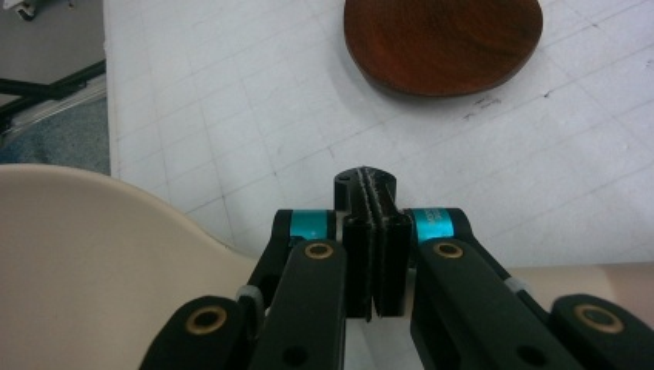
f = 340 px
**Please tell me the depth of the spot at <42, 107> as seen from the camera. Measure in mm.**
I'd estimate 1309mm.

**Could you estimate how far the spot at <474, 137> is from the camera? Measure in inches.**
Around 4.9in.

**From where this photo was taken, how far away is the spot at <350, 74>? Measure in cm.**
Close to 15.2cm.

